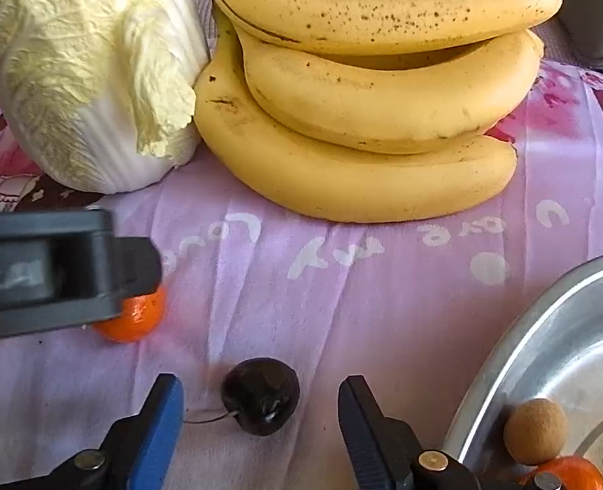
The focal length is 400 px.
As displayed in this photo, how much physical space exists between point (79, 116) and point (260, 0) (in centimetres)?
9.0

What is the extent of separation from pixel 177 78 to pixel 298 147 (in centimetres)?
6.7

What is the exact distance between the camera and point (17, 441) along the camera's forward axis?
0.14m

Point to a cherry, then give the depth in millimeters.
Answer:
(259, 396), 131 millimeters

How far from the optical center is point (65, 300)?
0.208 ft

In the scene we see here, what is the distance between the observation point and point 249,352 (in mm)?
157

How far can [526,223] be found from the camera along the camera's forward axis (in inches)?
7.26

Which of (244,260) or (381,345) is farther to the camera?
(244,260)

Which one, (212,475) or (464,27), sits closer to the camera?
(212,475)

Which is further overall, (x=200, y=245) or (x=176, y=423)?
(x=200, y=245)

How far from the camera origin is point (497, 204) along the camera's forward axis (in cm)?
19.4

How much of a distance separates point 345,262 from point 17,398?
172 mm

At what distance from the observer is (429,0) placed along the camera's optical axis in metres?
0.14

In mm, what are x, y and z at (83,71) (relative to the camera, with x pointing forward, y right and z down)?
(129, -81, -69)

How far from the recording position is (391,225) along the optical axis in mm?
193

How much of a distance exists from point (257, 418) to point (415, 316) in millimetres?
76

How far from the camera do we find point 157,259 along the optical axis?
0.436 feet

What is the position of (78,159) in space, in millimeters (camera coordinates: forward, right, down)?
(171, -107, -44)
